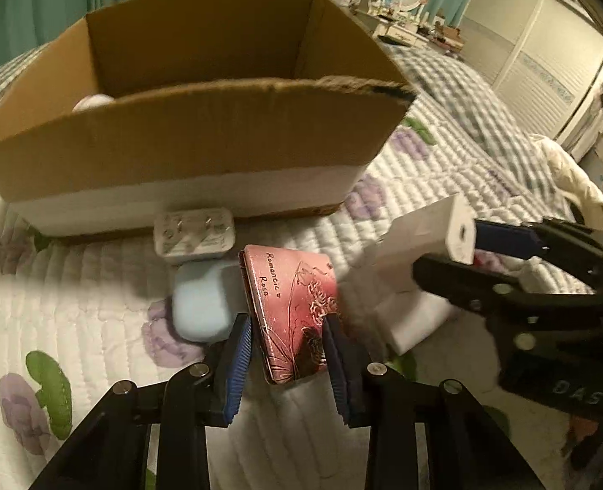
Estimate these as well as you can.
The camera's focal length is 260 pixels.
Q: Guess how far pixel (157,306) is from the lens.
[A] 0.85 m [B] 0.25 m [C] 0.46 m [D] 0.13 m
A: [D] 0.13 m
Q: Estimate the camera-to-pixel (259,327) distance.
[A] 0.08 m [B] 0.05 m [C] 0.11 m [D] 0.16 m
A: [C] 0.11 m
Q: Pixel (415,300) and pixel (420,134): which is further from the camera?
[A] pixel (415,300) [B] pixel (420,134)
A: [B] pixel (420,134)
